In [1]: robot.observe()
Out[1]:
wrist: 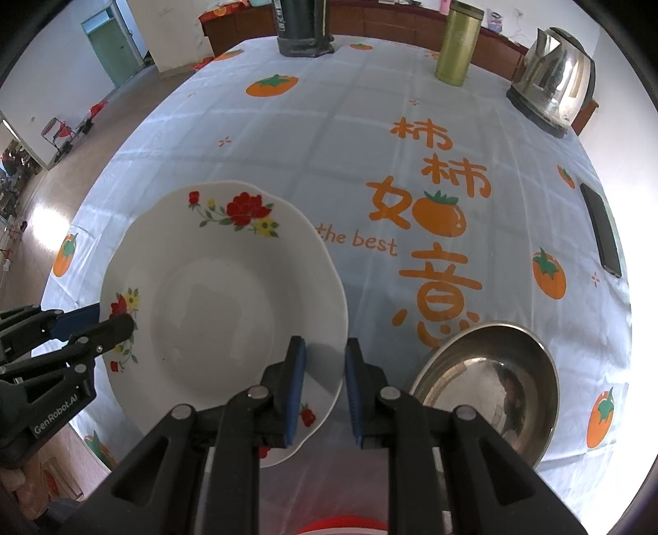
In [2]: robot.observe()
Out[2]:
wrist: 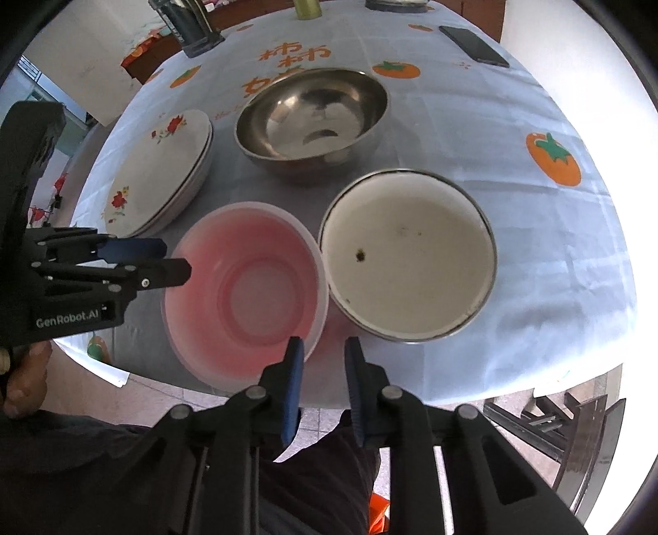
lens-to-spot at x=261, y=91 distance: 0.182 metres.
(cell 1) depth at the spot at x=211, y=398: 0.141 metres.
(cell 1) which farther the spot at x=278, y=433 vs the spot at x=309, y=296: The spot at x=309, y=296.
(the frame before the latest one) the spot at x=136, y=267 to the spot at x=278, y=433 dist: 0.157 metres.
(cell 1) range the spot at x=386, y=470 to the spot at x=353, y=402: 0.136 metres.
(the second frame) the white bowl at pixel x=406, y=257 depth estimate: 0.180 metres.
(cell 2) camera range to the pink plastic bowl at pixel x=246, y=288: 0.190 metres.
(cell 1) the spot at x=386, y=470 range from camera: 0.152 metres.
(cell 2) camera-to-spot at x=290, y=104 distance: 0.194 metres.
